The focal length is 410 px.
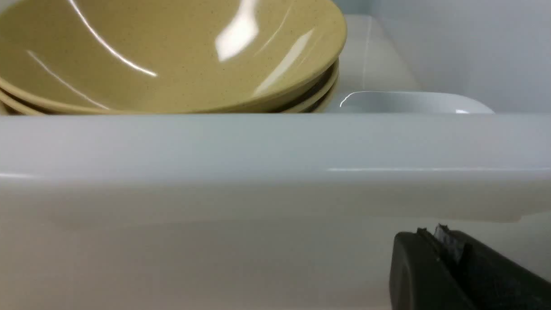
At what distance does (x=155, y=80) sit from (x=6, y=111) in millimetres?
134

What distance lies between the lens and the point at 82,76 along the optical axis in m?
0.29

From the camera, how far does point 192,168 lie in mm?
110

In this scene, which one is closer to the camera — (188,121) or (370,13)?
(188,121)

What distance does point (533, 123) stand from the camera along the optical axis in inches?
5.17

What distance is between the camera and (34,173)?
107 millimetres

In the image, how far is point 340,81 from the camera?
17.47 inches

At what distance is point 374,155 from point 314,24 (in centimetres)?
20.0

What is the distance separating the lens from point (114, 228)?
0.12 m

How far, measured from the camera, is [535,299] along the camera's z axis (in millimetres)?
78

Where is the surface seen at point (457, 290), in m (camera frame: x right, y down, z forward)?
(0.040, 0.030, 0.089)

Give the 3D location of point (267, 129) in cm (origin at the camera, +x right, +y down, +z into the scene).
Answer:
(-0.2, -0.8, 12.2)

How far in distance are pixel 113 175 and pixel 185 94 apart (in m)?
0.22

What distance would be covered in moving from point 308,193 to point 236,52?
24.6 cm

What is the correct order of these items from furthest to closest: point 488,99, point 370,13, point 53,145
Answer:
point 370,13 → point 488,99 → point 53,145

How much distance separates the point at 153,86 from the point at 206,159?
0.23 m

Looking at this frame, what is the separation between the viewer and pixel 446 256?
101 millimetres

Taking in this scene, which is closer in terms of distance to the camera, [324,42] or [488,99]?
[324,42]

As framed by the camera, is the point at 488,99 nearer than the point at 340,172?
No

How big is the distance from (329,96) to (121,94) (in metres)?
0.16

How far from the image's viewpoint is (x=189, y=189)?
0.11 meters

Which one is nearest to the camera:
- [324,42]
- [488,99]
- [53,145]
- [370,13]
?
[53,145]

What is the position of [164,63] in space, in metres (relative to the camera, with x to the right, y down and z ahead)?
(-0.091, -0.075, 0.336)
